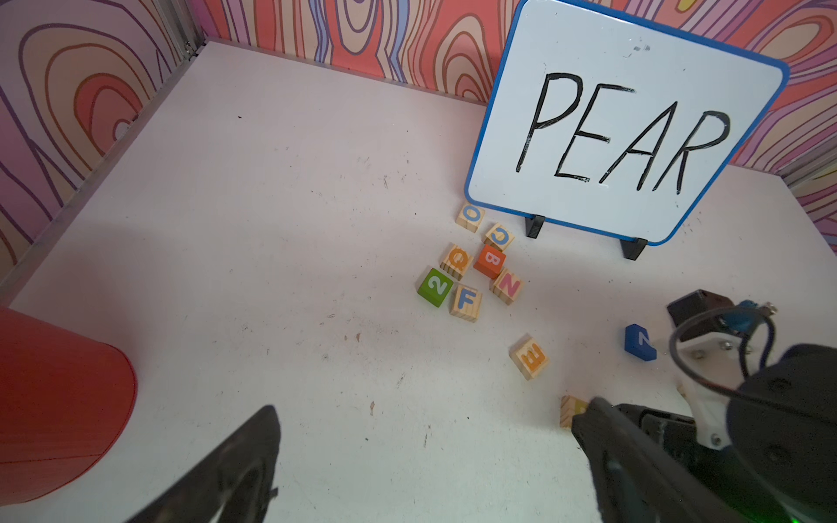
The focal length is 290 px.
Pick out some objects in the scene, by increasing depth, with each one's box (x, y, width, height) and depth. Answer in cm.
1. wooden letter block: [510, 338, 40, 42]; 31.0 cm
2. wooden letter block: [450, 284, 33, 38]; 32.5 cm
3. wooden letter block: [418, 268, 35, 40]; 32.6 cm
4. whiteboard: [465, 0, 324, 245]; 33.3 cm
5. wooden letter block: [625, 324, 32, 38]; 34.4 cm
6. wooden letter block: [490, 268, 34, 37]; 34.6 cm
7. wooden letter block: [440, 245, 33, 36]; 34.8 cm
8. wooden letter block: [474, 245, 32, 35]; 35.7 cm
9. wooden letter block: [483, 224, 32, 28]; 37.8 cm
10. wooden letter block: [456, 202, 28, 30]; 38.3 cm

